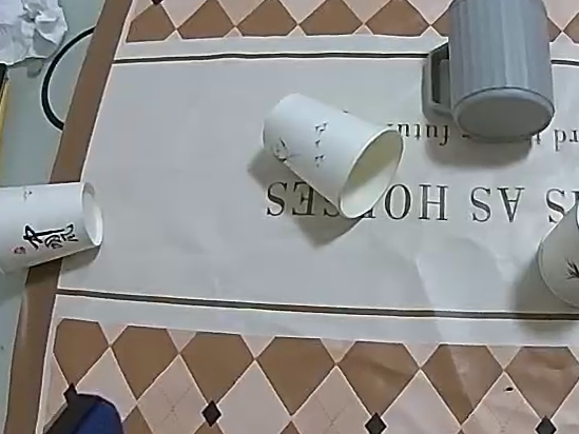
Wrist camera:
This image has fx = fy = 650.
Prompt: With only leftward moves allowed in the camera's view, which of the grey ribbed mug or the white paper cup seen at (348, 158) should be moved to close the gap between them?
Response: the grey ribbed mug

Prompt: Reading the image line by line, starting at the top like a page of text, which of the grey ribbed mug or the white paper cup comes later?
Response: the white paper cup

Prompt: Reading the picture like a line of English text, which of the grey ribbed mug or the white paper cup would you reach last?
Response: the grey ribbed mug

